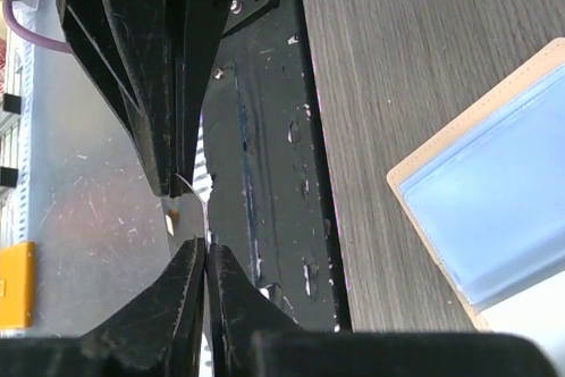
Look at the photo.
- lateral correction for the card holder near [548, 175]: Right.
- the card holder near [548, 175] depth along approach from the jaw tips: 5.8 cm.
